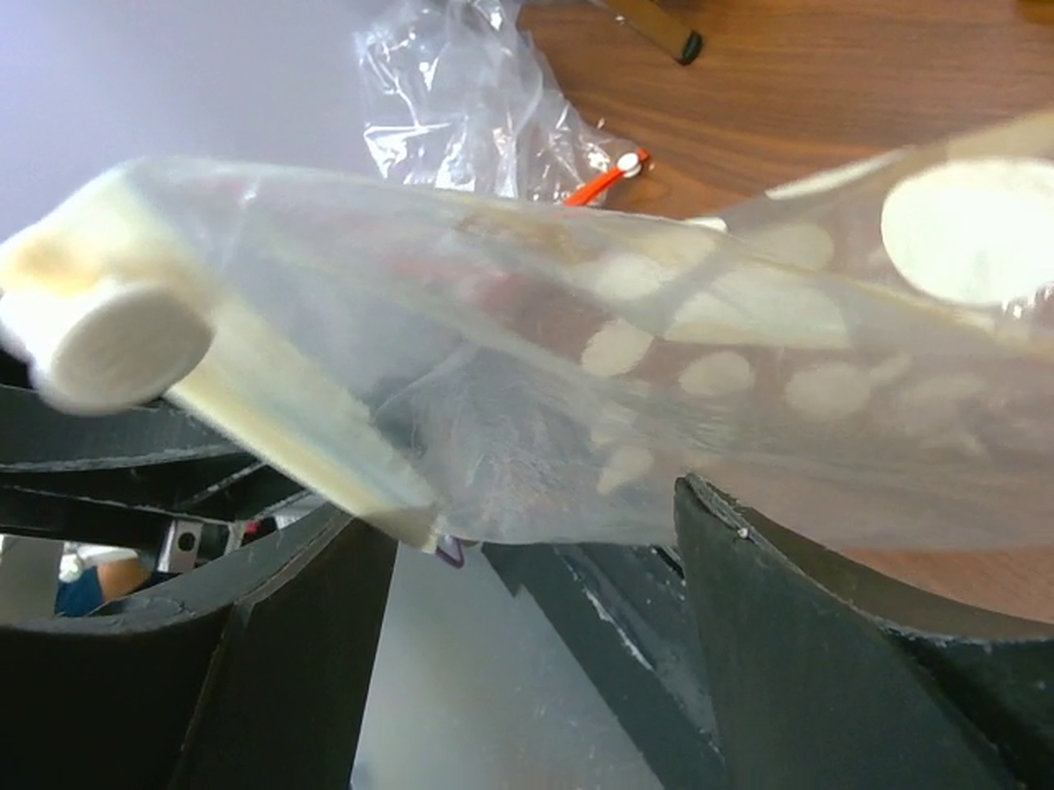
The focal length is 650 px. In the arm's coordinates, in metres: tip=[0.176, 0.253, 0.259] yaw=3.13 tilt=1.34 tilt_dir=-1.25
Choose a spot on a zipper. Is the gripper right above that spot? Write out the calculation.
Zipper: at (280, 428)
Where the gripper would land: (974, 538)
Gap right in the picture ≈ 0.010 m (measured in the arm's xy plane; from this camera angle, the point appears left of the landing spot)
Gap up in the picture ≈ 0.001 m
Picture right, in the arm's axes = (cos(yaw), sin(yaw)) = (cos(3.13), sin(3.13)) = (-1.000, 0.012)
Picture up, in the arm's axes = (-sin(yaw), cos(yaw)) = (-0.012, -1.000)
Move = gap right * picture right + gap up * picture up = 0.010 * (-1.000, 0.012) + 0.001 * (-0.012, -1.000) = (-0.010, -0.001) m
New position = tip + move = (0.176, 0.253) + (-0.010, -0.001) = (0.166, 0.252) m
Length of the move = sqrt((-0.010)^2 + (-0.001)^2) = 0.010 m
Lined up (within 0.02 m)? 0.010 < 0.02, so yes
